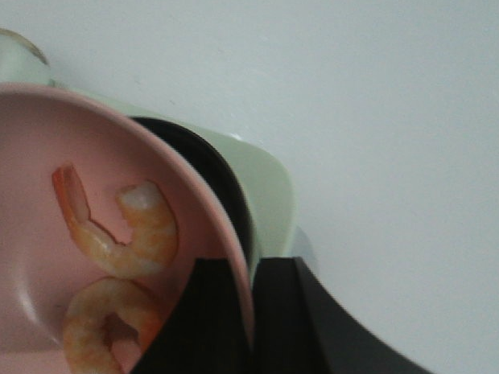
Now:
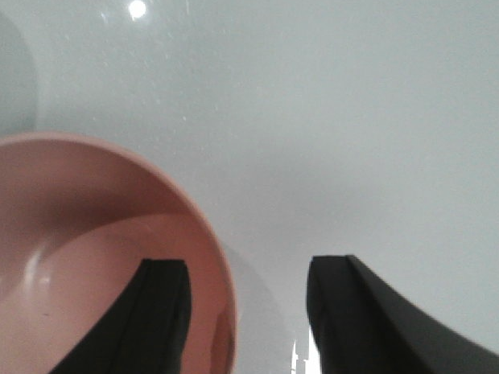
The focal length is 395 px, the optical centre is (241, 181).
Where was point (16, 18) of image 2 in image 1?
[291, 213]
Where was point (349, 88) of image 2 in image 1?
out of view
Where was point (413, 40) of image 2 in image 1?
out of view
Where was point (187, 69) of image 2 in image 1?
[417, 271]
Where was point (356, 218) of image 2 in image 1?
out of view
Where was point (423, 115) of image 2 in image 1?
out of view
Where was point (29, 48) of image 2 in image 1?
[298, 236]
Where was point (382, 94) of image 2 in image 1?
out of view
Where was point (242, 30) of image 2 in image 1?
[461, 249]
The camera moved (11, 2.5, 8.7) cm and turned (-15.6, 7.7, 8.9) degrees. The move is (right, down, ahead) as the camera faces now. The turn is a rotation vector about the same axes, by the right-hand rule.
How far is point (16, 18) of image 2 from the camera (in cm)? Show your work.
Match in image 1: (291, 213)
Lens distortion: small
With the camera's turn undone = (291, 213) rotated by (15.6, -7.7, -8.9) degrees = (234, 101)
Parallax in x = 234 − 16 = 218 px
Pixels from centre = 234 − 241 = -7 px
Depth = (focal length × move right − pixels from centre × move ahead) / parallax = (395 × 11 − (-7) × 8.7) / 218 = (4345 − (-60.9)) / 218 = 4405.9 / 218 = 20.2 cm
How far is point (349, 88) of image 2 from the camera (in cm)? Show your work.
Match in image 1: out of view, so can't triangulate
Depth by eye ≈ 19.7 cm
